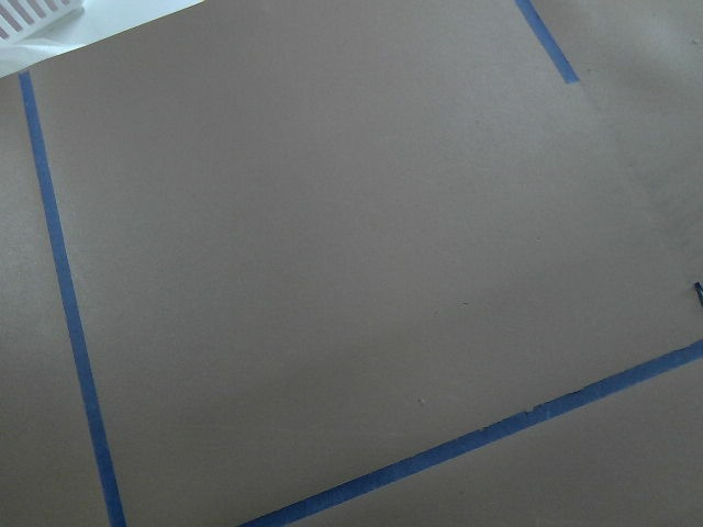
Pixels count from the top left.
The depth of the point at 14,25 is 524 mm.
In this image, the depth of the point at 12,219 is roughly 393 mm.
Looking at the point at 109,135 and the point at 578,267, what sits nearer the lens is the point at 578,267.
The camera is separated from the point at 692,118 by 370 mm.
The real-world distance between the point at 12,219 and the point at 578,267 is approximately 420 mm.
